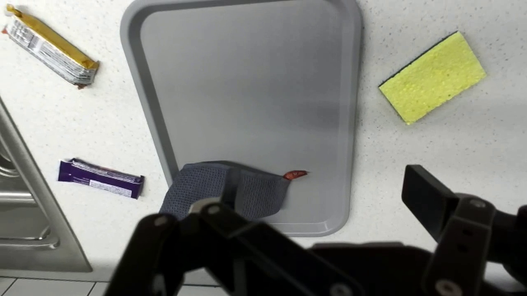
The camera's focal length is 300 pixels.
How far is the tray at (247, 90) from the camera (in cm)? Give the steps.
True span ≈ 30.3 cm
Edges: (146, 118), (355, 118)
Span in pixels = 355 − 146 = 209 px
Depth = focal length × true span ÷ span in pixels = 300 × 30.3 ÷ 209 = 43.5 cm
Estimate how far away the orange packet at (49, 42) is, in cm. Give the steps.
True span ≈ 4.3 cm
Edges: (38, 59), (57, 33)
Span in pixels = √((57 − 38)² + (59 − 33)²) = 32 px
Depth = focal length × true span ÷ span in pixels = 300 × 4.3 ÷ 32 = 40.3 cm
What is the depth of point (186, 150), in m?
0.489
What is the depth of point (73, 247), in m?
0.647
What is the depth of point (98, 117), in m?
0.473
